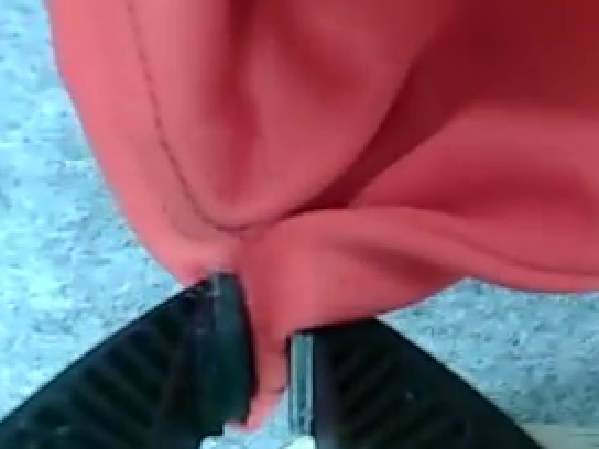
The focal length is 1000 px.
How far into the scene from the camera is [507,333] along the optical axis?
0.174m

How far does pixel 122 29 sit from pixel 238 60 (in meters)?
0.015

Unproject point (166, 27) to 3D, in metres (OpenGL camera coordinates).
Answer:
(-0.016, 0.023, -0.115)

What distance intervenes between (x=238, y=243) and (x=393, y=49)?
33 millimetres

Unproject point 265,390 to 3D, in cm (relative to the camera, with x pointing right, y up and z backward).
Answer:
(-0.4, -2.1, -13.1)

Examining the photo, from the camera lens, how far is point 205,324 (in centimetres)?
12.3

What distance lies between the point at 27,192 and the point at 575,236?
2.94 inches

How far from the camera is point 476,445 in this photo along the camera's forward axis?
100 mm

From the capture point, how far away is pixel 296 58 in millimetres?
121

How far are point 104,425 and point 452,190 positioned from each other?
0.177 ft

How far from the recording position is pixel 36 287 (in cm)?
15.2

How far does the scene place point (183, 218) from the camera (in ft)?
0.433

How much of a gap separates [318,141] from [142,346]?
0.033 metres

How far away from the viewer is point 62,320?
0.515 ft

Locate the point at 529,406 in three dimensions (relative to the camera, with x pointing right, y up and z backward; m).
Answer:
(0.042, -0.033, -0.188)

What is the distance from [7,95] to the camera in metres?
0.129

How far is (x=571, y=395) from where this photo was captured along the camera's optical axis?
0.614 ft
